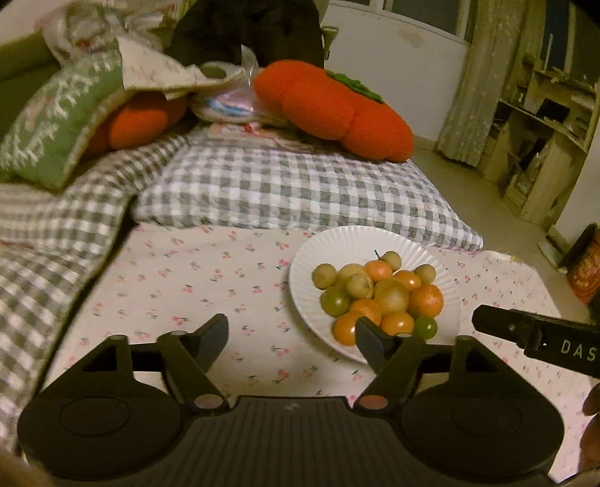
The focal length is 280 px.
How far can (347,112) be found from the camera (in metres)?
0.431

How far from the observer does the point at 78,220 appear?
0.308 meters

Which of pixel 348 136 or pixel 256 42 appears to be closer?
pixel 348 136

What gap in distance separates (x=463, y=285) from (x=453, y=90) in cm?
221.0

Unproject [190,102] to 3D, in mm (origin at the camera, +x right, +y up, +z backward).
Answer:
(-231, 353, -539)

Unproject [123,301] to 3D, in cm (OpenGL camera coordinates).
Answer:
(-20.3, -5.3, -29.2)

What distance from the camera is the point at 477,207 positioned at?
144.7 centimetres

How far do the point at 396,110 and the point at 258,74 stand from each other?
75.98 inches

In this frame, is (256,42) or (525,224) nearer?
(256,42)

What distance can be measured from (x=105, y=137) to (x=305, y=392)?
1.767ft

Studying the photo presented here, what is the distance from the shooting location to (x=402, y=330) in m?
0.258

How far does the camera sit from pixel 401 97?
1855mm

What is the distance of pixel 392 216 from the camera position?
1.376ft

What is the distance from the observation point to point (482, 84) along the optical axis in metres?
1.428

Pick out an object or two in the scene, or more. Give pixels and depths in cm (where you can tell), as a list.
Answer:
- white paper plate [311, 259]: 33.0 cm
- cherry-print cloth [195, 285]: 32.5 cm
- green cushion [49, 127]
- grey checked pillow [300, 191]: 40.7 cm
- orange pumpkin-shaped cushion [330, 109]: 42.5 cm

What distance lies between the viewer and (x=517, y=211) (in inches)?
56.23

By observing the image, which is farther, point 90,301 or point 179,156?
point 179,156

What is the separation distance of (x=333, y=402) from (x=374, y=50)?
2.330 meters
